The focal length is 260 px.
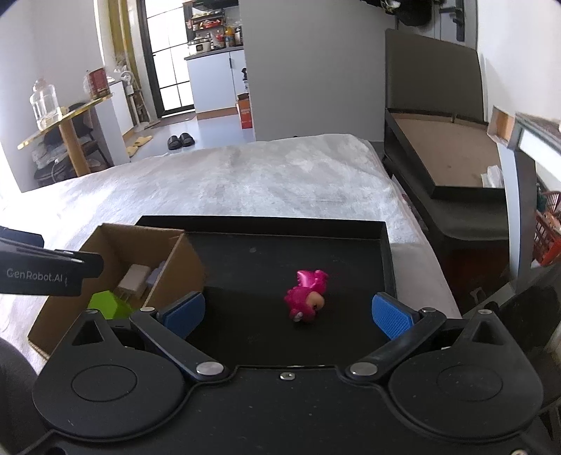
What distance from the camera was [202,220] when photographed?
15.81 inches

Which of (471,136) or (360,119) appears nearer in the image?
(471,136)

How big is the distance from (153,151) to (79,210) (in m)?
1.73

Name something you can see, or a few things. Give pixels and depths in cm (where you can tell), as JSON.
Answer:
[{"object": "round table", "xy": [67, 119]}, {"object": "glass jar", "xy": [44, 103]}, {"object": "pink toy", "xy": [307, 296], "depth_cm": 27.7}, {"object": "dark couch", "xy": [435, 73], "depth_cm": 61.0}, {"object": "kitchen counter", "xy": [214, 81], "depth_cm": 230.3}, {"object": "tray", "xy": [382, 252], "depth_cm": 34.6}]

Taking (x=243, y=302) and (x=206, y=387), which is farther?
(x=243, y=302)

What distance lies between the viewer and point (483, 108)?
0.64m

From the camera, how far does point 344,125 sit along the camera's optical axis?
1558 millimetres

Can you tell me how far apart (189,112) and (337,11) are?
2340 millimetres

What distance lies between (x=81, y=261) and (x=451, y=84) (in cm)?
95.4

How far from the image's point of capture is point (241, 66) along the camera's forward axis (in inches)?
86.93

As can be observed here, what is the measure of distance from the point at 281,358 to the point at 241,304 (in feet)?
0.28

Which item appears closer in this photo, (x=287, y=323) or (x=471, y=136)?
(x=287, y=323)

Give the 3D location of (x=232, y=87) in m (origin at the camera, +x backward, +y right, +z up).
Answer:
(-2.364, -0.567, 1.477)

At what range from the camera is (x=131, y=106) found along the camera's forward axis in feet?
8.12

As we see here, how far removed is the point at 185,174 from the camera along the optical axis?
2.035 ft

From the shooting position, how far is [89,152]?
133.6 centimetres

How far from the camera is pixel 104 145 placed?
4.825 feet

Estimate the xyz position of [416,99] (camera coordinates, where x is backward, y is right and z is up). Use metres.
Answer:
(-0.652, 0.391, 0.400)
